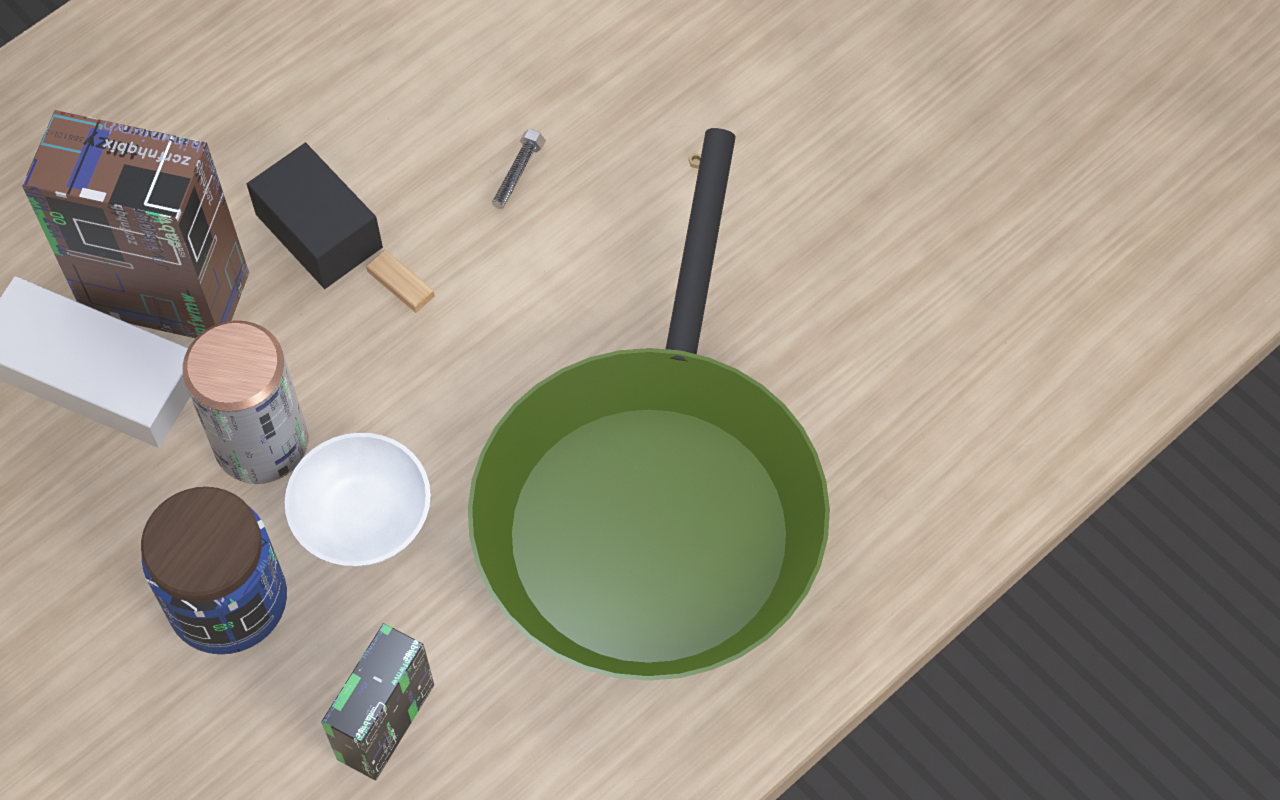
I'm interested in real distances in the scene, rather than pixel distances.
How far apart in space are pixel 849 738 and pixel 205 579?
3.694ft

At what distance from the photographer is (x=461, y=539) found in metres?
1.552

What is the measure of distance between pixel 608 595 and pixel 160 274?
0.372 metres

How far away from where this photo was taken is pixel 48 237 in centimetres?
153.5

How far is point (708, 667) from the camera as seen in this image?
4.799ft

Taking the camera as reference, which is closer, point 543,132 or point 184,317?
point 184,317

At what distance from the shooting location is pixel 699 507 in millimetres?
1557

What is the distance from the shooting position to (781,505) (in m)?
1.557

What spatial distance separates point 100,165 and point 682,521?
452mm

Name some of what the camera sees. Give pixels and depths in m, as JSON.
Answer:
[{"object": "box", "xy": [137, 223], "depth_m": 1.484}, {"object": "pan", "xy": [652, 495], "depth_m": 1.561}]

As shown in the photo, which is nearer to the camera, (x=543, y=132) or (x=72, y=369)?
(x=72, y=369)

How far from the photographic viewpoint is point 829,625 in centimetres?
152.3

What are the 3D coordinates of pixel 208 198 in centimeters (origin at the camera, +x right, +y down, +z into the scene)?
(-28.7, -13.4, 151.8)

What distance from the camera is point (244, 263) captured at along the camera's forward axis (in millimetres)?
1628

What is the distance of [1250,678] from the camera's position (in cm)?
243.6

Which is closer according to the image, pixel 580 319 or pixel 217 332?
pixel 217 332

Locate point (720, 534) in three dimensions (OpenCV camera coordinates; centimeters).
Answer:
(5.5, 9.1, 154.8)

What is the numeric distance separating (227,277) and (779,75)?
1.448 feet
